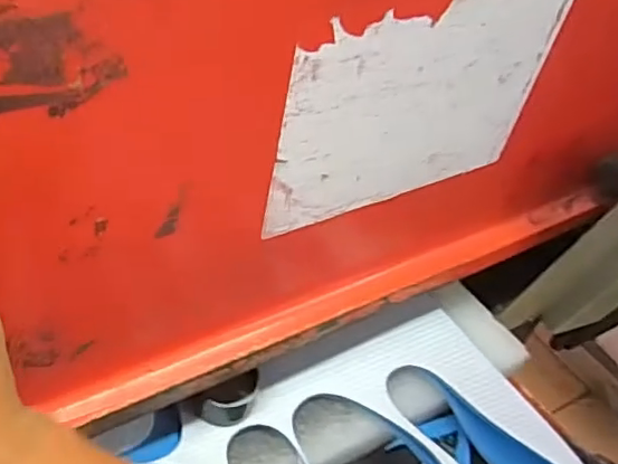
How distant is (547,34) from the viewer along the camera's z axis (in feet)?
1.573

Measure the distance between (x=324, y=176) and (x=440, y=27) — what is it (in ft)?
0.402

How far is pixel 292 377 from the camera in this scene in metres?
0.589

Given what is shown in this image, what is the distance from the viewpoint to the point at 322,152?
0.419 metres

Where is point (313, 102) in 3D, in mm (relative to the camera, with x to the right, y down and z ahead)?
(2, -80, 380)

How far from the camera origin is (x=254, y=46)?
331 mm

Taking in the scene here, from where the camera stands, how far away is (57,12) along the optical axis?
24.9 cm

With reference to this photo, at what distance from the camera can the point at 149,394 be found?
45.8cm

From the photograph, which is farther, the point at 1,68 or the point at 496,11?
the point at 496,11

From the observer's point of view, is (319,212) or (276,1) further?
(319,212)

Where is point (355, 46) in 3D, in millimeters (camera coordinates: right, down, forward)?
(27, -111, 370)

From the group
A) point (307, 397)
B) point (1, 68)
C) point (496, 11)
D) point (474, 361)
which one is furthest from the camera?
point (474, 361)

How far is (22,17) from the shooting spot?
242 millimetres

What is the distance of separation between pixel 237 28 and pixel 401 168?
0.212 m

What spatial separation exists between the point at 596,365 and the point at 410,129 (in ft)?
5.849

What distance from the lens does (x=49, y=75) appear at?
26.7cm

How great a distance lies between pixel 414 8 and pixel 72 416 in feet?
1.158

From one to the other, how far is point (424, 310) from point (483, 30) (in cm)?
32.6

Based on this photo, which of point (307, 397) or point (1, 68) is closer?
point (1, 68)

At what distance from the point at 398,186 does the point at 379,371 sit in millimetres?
194

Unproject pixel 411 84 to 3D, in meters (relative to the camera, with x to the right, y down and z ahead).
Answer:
(0.068, -0.101, 0.427)

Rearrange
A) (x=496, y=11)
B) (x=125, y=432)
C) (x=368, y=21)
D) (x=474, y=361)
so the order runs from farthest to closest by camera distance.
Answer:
(x=474, y=361)
(x=125, y=432)
(x=496, y=11)
(x=368, y=21)

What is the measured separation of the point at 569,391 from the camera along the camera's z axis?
2.087 m
